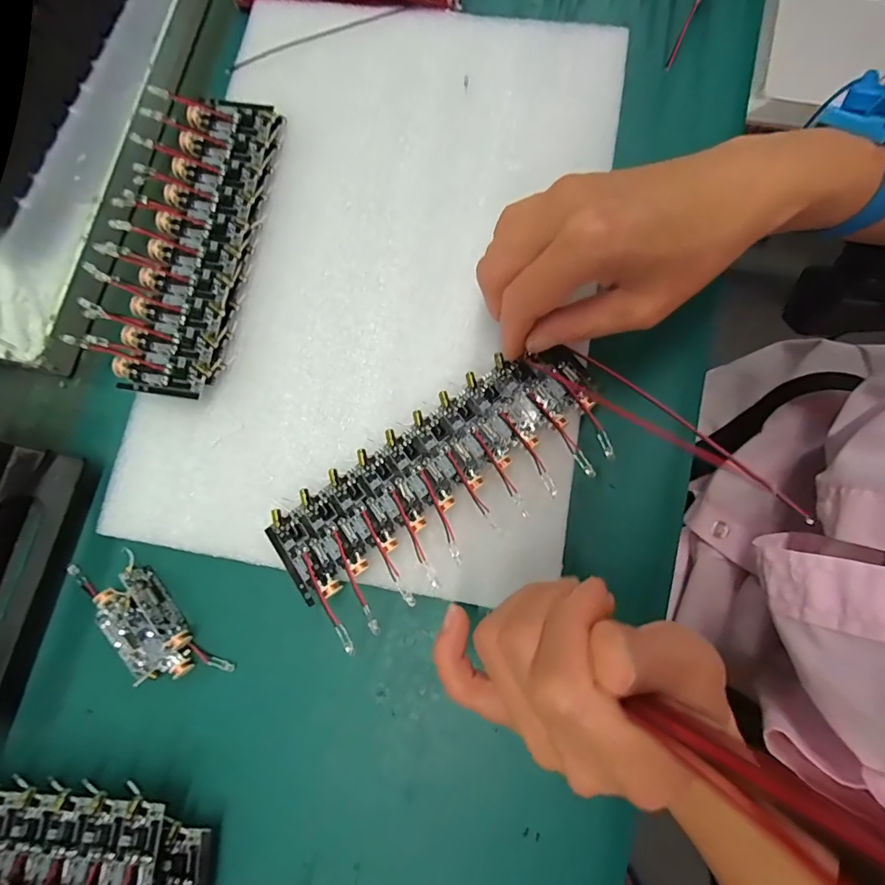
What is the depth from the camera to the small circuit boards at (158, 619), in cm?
22.7
